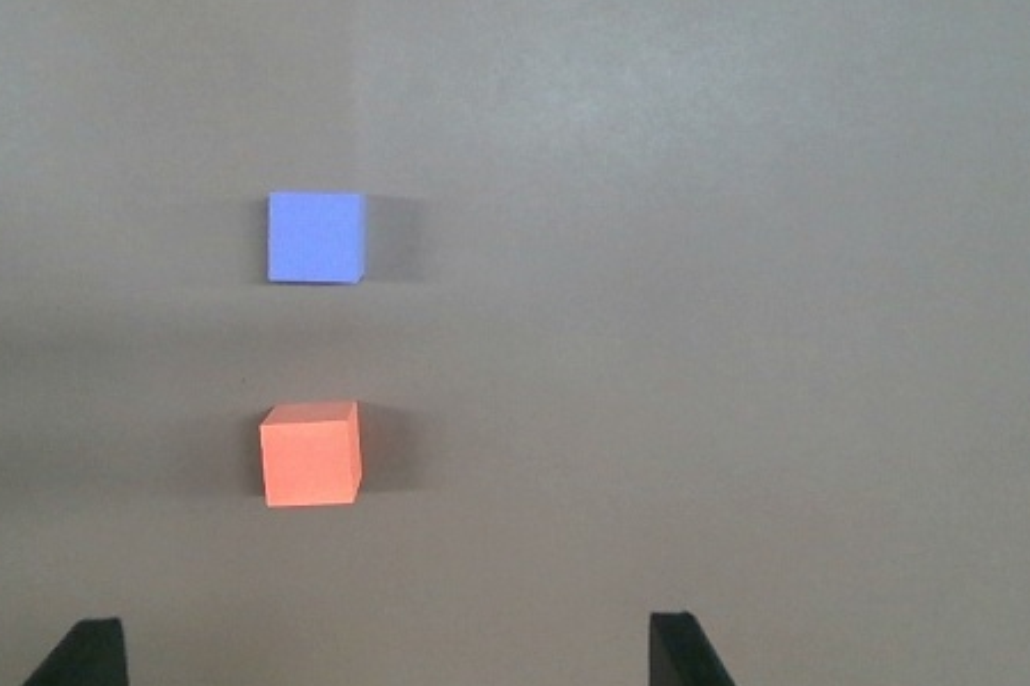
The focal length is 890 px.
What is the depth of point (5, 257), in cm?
66.4
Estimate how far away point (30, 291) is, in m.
0.668
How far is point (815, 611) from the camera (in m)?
0.705
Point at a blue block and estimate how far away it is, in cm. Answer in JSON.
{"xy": [317, 229], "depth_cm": 59.8}
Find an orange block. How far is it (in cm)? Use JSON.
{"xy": [312, 440], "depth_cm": 62.4}
